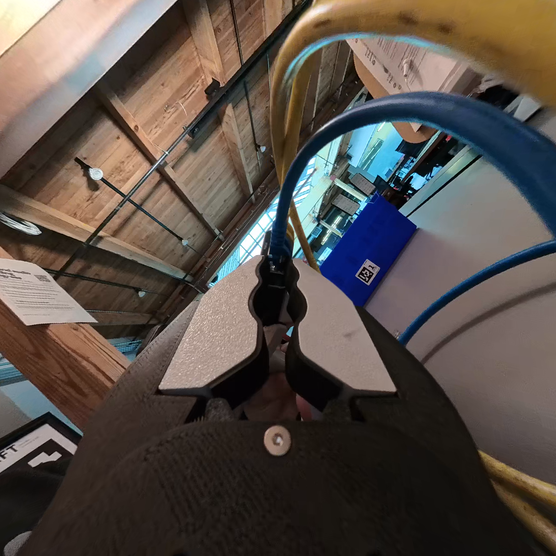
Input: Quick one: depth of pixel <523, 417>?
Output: around 9.2 centimetres
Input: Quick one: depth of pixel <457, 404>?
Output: around 12.2 centimetres
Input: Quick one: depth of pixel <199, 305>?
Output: around 9.3 centimetres
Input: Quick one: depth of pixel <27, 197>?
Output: around 214.9 centimetres
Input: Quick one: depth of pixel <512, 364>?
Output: around 10.9 centimetres
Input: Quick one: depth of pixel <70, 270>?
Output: around 306.5 centimetres
